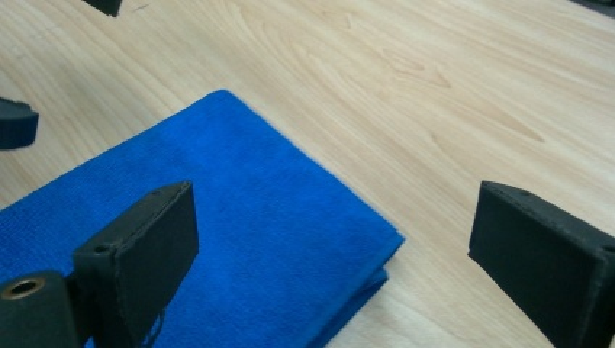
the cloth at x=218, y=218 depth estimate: 14.9 cm.
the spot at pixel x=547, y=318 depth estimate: 6.7 cm.
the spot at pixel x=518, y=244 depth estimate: 7.4 cm.
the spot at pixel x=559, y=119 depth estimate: 22.1 cm.
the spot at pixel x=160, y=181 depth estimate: 16.0 cm.
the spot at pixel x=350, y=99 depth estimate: 22.6 cm.
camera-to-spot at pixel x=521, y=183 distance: 19.2 cm.
